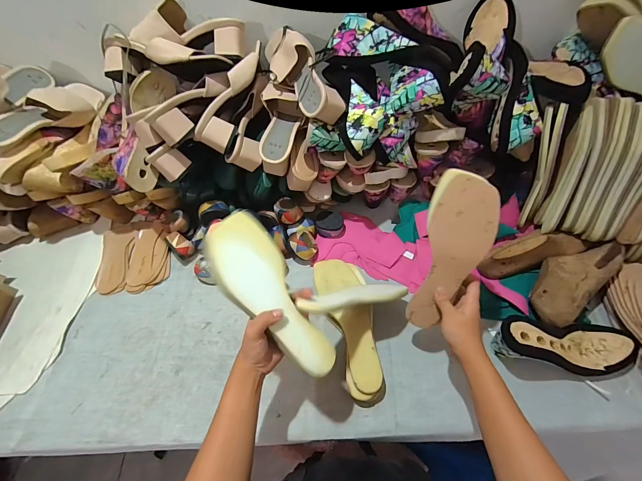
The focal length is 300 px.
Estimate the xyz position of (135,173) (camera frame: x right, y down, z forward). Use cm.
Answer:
(-33.3, -12.1, 54.8)

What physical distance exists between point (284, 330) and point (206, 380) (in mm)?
258

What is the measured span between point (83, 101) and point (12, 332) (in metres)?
0.494

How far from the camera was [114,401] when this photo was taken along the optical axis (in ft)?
1.750

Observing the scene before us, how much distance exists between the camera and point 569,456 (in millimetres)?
830

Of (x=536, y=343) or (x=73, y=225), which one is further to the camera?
(x=73, y=225)

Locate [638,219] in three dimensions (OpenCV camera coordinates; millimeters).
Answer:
(549, -37, 527)

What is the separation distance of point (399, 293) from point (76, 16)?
0.764 m

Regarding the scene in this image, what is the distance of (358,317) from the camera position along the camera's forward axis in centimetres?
54.2

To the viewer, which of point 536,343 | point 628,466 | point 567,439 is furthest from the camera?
point 567,439

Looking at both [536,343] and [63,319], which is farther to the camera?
[63,319]

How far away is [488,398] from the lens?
14.53 inches

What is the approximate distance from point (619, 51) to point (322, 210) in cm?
57.0

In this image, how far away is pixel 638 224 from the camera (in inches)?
20.89

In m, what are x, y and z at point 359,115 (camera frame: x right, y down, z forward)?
(0.067, -0.217, 0.529)

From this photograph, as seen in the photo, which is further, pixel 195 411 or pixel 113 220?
pixel 113 220

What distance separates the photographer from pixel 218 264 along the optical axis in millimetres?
389

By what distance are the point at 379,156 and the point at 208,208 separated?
1.184 feet

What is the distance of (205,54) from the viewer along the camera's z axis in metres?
0.518

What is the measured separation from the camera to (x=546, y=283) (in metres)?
0.543

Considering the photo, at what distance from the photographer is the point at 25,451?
0.506 m

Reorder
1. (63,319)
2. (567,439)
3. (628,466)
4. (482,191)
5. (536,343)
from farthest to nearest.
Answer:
(567,439) > (628,466) > (63,319) > (536,343) > (482,191)

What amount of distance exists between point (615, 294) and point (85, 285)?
3.386 ft
